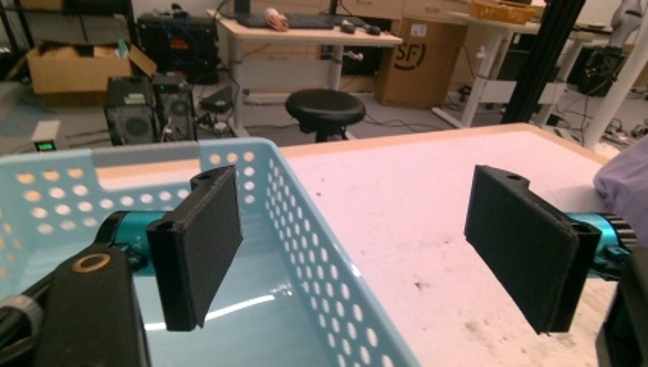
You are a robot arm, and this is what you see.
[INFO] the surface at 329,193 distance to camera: 39.8 cm
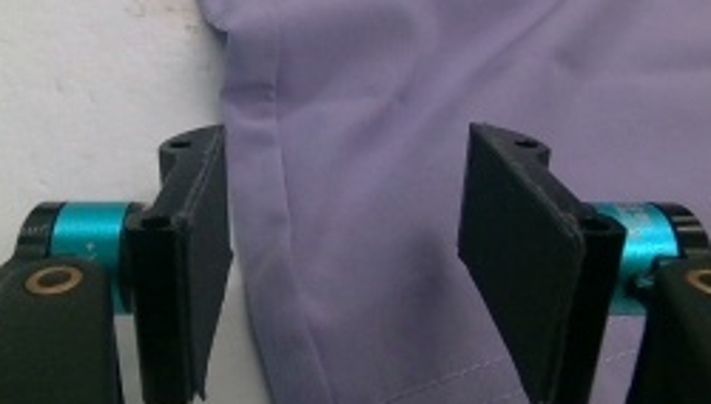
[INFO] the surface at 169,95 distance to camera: 13.0 cm
